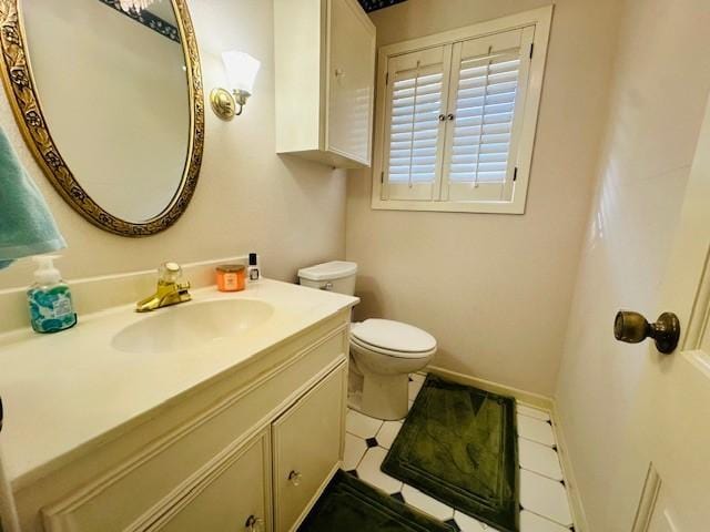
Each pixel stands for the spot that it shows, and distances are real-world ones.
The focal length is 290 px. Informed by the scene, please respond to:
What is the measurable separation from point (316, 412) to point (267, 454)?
207mm

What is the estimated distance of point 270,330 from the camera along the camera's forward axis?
72cm

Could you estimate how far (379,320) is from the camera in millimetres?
1602

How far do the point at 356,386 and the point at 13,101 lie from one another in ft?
5.59

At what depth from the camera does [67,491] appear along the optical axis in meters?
0.37

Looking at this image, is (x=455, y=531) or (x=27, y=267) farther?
(x=455, y=531)

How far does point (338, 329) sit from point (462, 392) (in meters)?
1.14

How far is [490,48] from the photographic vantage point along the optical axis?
1451 mm

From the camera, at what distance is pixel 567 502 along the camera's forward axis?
109cm

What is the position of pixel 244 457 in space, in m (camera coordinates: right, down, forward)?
(-0.25, 0.43, 0.65)

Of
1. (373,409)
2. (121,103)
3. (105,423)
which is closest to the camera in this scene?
(105,423)

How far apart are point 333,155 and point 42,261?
106 centimetres

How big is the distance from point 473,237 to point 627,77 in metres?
0.85

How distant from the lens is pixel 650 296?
72cm

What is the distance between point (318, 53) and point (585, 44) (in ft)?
3.92

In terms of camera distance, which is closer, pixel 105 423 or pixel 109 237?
pixel 105 423

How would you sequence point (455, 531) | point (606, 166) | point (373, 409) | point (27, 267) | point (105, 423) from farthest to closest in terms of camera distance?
point (373, 409) > point (606, 166) > point (455, 531) > point (27, 267) > point (105, 423)

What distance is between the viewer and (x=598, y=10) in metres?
1.25

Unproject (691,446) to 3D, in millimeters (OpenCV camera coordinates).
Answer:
(407, 218, 347)

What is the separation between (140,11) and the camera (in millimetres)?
821

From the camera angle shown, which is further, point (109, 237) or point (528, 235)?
point (528, 235)

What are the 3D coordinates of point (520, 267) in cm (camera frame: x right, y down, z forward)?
(89, 1, 154)

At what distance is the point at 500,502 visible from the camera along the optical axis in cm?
108
